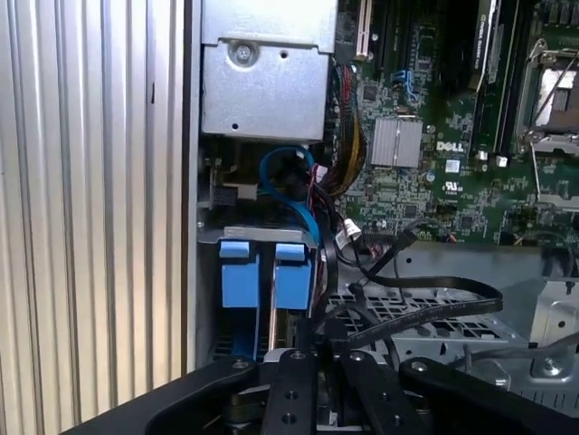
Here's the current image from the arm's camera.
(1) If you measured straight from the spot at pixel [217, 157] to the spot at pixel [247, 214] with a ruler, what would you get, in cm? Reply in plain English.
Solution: The straight-line distance between the spot at pixel [217, 157] and the spot at pixel [247, 214] is 4.5 cm.
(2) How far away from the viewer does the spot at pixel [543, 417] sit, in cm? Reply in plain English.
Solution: Along the camera's viewing axis, the spot at pixel [543, 417] is 7.9 cm out.
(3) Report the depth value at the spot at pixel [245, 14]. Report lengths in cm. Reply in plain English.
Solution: As far as I can tell, the spot at pixel [245, 14] is 17.1 cm from the camera.
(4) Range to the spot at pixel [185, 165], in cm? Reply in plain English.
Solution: The distance between the lens and the spot at pixel [185, 165] is 18.1 cm.
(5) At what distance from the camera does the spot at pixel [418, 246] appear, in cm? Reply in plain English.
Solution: The spot at pixel [418, 246] has a depth from the camera of 36.6 cm.
